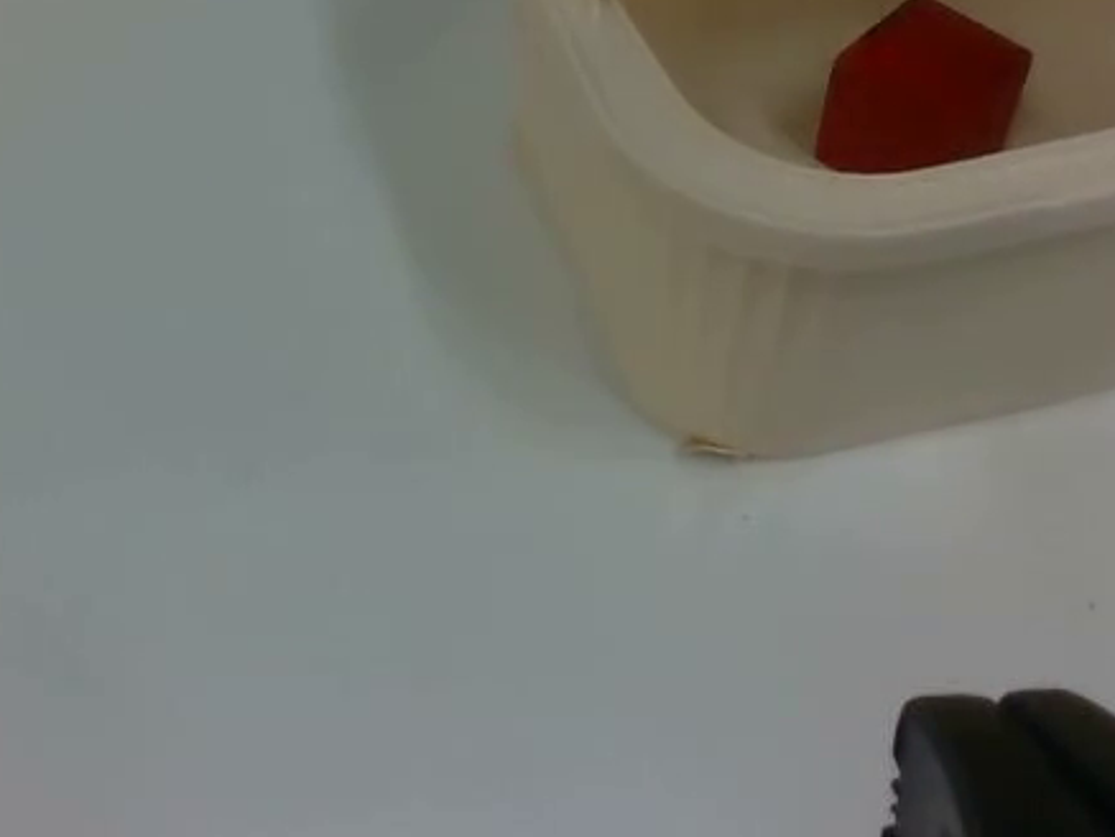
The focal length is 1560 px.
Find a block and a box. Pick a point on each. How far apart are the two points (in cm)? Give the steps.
Block: pixel (924, 82), depth ≈ 54.7 cm
Box: pixel (830, 302), depth ≈ 43.9 cm
Gap across the image ≈ 10.3 cm
Depth gap = 54.7 − 43.9 = 10.8 cm
Distance = √(gap across the image² + depth gap²) = √(10.3² + 10.8²) = 14.9 cm
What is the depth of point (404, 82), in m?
0.625
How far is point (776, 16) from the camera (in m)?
0.630
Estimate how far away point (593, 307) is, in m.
0.541
